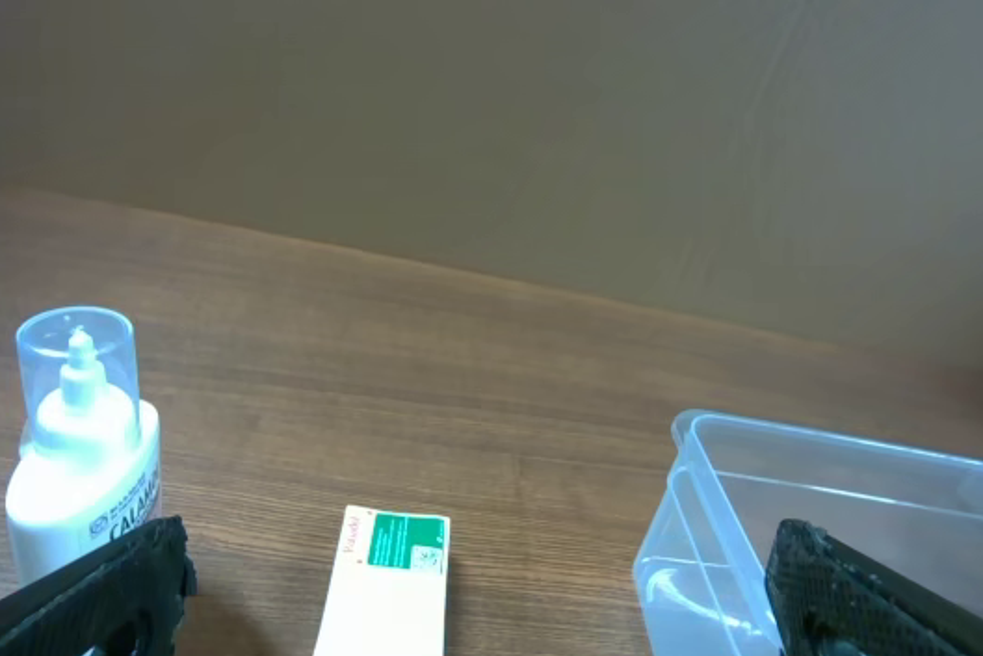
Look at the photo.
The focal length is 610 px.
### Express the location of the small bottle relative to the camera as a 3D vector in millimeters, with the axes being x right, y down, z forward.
(-125, 48, 186)

